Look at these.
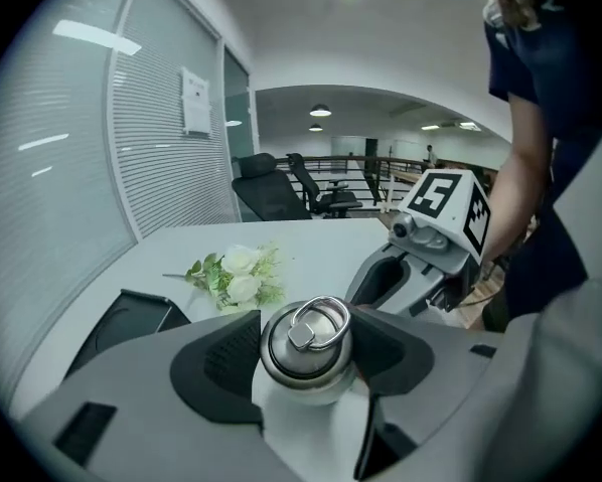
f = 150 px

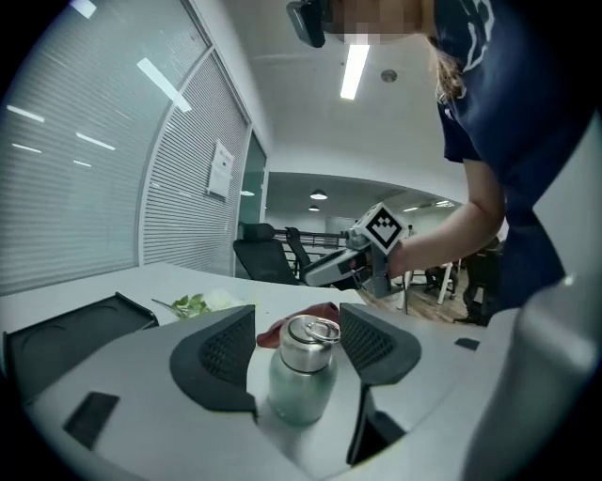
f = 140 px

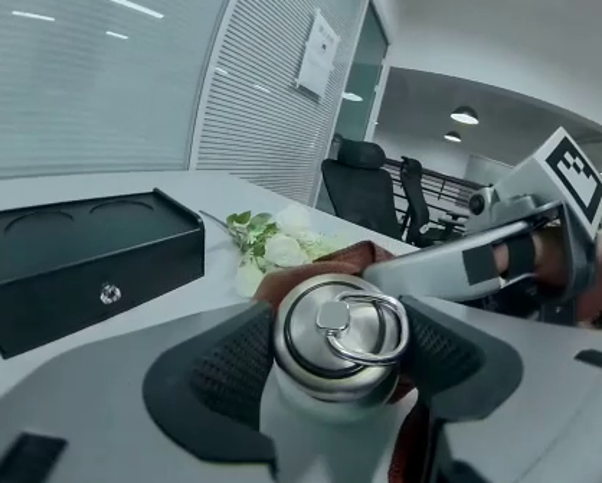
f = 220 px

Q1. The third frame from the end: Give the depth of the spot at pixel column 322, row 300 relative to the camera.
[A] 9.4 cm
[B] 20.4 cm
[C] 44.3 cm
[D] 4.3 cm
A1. A

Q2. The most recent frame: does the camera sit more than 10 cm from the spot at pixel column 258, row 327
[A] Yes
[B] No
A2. B

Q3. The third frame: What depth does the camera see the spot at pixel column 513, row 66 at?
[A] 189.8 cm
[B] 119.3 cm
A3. B

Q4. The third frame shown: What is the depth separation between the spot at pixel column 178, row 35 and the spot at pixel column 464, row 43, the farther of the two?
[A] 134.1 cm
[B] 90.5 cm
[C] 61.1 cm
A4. B

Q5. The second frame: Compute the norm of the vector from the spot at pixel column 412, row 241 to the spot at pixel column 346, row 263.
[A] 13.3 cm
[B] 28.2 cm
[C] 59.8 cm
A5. A

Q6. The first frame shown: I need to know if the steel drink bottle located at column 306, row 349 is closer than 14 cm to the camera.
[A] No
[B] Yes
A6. B

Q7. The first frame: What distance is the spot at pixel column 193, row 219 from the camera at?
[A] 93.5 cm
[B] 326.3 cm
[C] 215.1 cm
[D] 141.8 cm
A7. A

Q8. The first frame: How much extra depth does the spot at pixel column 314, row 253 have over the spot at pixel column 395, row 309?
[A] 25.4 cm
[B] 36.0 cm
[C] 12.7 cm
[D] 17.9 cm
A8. A

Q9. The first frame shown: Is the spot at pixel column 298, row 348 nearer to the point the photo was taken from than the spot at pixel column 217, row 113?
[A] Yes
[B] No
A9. A

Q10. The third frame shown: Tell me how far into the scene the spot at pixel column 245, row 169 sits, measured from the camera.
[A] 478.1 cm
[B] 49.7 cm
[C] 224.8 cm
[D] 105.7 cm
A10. D

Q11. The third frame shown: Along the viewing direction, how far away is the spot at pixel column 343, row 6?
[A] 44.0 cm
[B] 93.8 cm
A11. B

